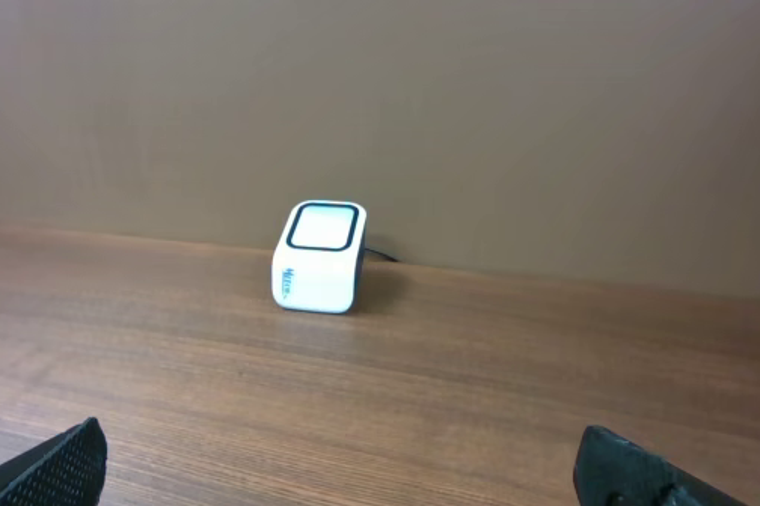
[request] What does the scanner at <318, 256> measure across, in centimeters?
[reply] About 9 cm
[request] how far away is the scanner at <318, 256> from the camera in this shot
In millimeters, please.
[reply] About 514 mm
